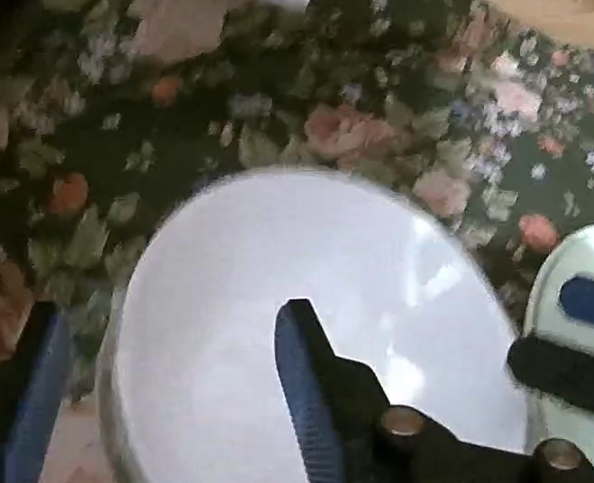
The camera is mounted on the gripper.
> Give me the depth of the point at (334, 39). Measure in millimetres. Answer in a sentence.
From the lens, the point at (334, 39) is about 324mm away.
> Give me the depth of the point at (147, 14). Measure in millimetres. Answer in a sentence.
From the lens, the point at (147, 14) is about 259mm away.
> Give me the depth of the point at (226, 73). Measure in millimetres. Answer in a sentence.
From the lens, the point at (226, 73) is about 326mm away.
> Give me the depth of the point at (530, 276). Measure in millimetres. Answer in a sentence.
From the lens, the point at (530, 276) is about 303mm away.
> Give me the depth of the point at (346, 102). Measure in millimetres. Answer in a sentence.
From the lens, the point at (346, 102) is about 345mm away.
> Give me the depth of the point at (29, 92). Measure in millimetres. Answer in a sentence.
From the lens, the point at (29, 92) is about 270mm away.
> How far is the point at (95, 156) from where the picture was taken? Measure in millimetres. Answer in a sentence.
Looking through the camera, the point at (95, 156) is about 275mm away.
